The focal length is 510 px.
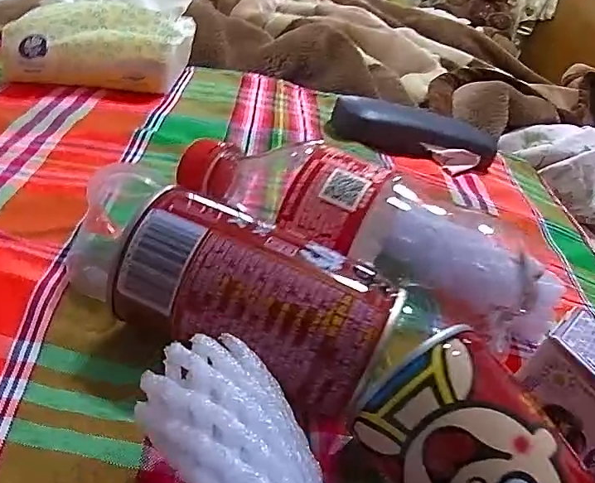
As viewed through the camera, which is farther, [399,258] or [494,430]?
[399,258]

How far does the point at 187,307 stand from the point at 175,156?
6.26 inches

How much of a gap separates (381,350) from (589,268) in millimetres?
289

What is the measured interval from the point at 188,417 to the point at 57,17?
1.137 feet

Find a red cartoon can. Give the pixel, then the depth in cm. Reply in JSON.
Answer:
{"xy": [491, 480], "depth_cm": 10.8}

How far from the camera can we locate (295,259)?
14.8 cm

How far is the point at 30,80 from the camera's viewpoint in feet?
1.115

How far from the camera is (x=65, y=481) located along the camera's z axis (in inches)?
4.65

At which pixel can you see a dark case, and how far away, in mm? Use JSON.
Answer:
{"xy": [408, 128], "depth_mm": 379}

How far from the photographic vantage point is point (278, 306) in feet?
0.462

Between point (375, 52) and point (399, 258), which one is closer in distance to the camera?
point (399, 258)

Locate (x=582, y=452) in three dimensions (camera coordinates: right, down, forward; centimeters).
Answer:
(10.2, 6.8, 14.8)

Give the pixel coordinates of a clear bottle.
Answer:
[342, 199]

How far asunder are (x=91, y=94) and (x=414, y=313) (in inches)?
11.61

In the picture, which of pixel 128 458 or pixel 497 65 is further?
pixel 497 65

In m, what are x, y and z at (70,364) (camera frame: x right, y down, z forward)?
(-0.074, 0.036, 0.151)

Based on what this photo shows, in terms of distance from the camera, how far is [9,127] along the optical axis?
278 millimetres

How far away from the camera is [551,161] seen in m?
0.649

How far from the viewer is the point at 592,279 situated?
0.331 meters

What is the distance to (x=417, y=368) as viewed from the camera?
0.128 meters

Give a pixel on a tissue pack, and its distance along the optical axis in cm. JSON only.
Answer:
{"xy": [102, 41], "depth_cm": 33.3}
